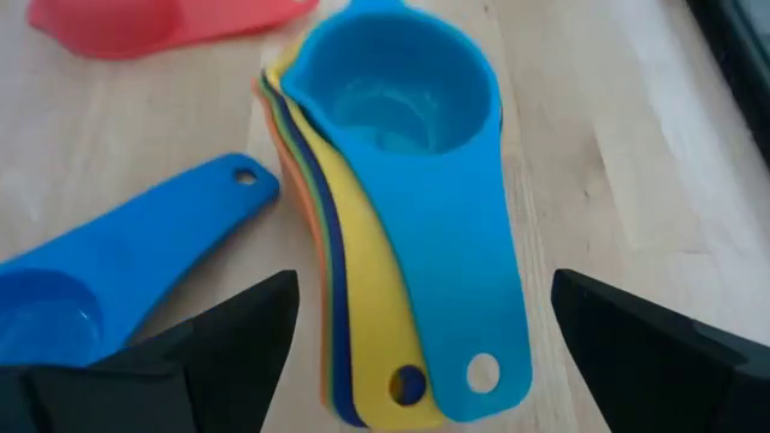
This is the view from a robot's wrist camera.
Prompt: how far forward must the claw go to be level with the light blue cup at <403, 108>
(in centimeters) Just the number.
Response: 5.3

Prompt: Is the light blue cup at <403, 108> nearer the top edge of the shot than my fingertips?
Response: yes

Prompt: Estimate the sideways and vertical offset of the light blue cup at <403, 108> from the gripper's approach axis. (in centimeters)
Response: 0.4 left, 4.4 up

